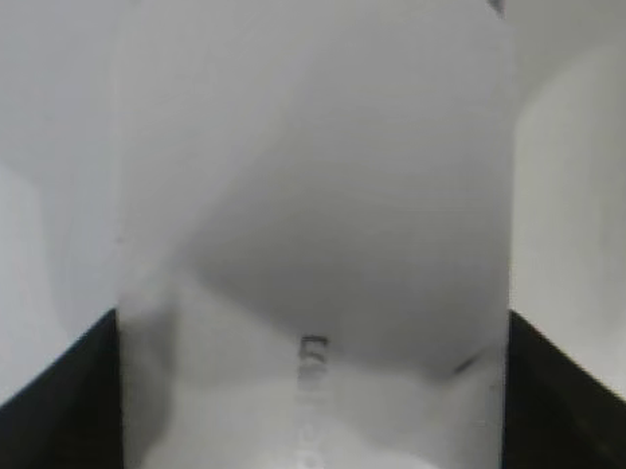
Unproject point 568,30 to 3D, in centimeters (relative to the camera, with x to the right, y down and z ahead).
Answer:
(5.8, -4.6, 14.8)

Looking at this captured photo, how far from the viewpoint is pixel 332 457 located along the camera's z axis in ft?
0.343

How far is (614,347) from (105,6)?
14.9 centimetres

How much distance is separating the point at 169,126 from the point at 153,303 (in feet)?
0.088

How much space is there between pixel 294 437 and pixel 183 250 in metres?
0.034

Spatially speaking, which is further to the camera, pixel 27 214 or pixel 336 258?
pixel 27 214

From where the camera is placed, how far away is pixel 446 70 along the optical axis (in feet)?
0.307

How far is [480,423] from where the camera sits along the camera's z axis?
102mm

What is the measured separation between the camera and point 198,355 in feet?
0.333

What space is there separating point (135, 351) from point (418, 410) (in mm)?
44

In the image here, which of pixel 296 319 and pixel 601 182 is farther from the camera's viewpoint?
pixel 601 182

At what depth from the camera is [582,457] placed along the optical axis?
3.01 inches

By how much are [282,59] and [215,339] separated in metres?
0.043

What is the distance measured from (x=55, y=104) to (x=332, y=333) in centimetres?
8.7

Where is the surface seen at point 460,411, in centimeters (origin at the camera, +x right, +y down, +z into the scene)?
(2.2, 2.7, 10.2)

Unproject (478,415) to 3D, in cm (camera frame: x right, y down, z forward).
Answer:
(2.5, 2.8, 10.2)

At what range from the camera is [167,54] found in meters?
0.095

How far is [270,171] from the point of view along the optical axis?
0.096 meters

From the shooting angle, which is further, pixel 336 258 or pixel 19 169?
pixel 19 169

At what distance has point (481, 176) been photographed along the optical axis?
9.5cm

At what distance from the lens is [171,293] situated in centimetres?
10.0
